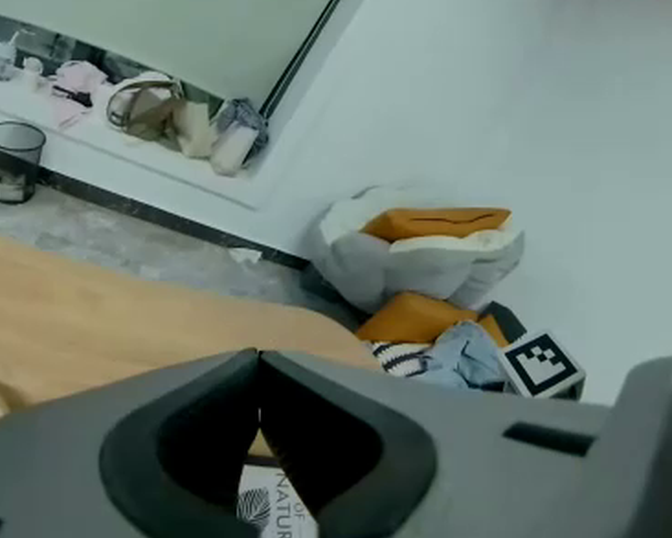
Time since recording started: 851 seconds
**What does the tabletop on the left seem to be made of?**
It seems to be made of light-coloured wood.

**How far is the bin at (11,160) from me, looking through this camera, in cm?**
roughly 49.9 cm

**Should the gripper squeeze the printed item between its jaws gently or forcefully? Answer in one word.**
Gently

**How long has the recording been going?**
851 seconds

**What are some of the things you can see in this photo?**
Cushions, clothes, a table, a marker cube, a wire basket

